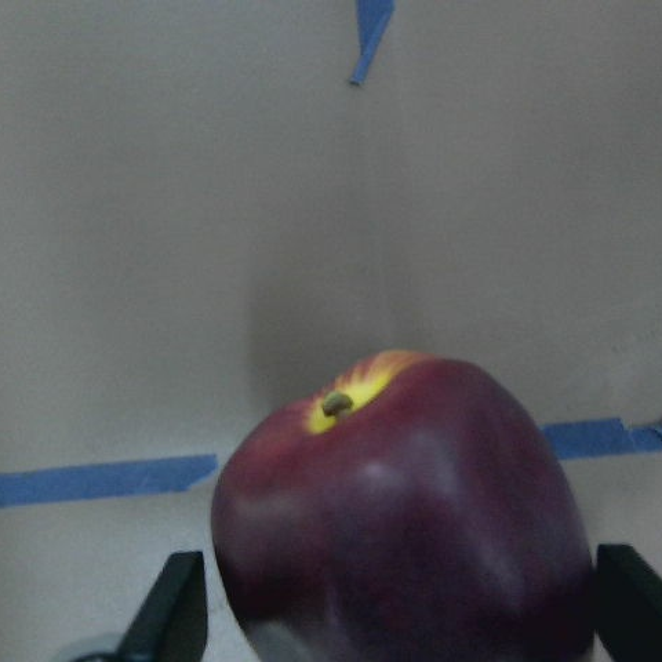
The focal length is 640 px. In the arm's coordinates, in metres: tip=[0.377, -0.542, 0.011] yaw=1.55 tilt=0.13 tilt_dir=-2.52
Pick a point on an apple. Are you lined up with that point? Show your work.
Apple: pixel (402, 510)
Going straight down, the gripper lands at: (396, 563)
Error right in the image ≈ 0.003 m
Error up in the image ≈ 0.023 m
Image right, in the arm's axes = (cos(yaw), sin(yaw)) = (cos(1.55), sin(1.55)) = (0.021, 1.000)
Image up, in the arm's axes = (-sin(yaw), cos(yaw)) = (-1.000, 0.021)
Move = error right * image right + error up * image up = 0.003 * (0.021, 1.000) + 0.023 * (-1.000, 0.021) = (-0.023, 0.003) m
Target = tip + move = (0.377, -0.542) + (-0.023, 0.003) = (0.354, -0.539) m
Length of the move = sqrt((-0.023)^2 + 0.003^2) = 0.023 m
Lined up (within 0.02 m)? 0.023 >= 0.02, so no
